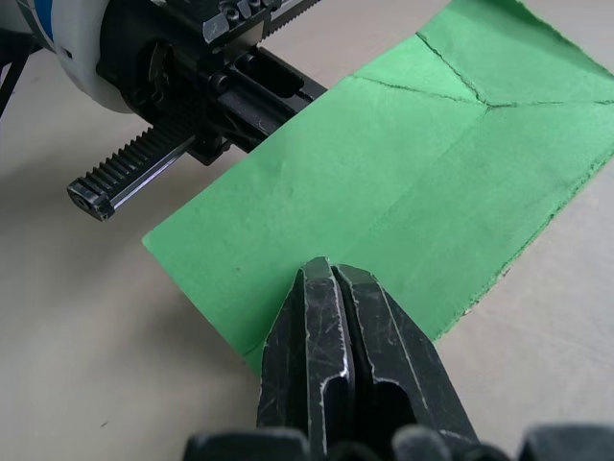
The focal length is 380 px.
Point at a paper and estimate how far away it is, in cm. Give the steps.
Pixel: (425, 170)
Opposite edges: (326, 94), (484, 292)
Span in pixels = √((484 - 326)² + (292 - 94)²) = 253 px
Real span ≈ 7.7 cm
Depth = focal length · real span / span in pixels = 380 · 7.7 / 253 = 11.6 cm
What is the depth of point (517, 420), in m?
0.088
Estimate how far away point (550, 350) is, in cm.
9.5
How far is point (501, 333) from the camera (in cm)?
9.6
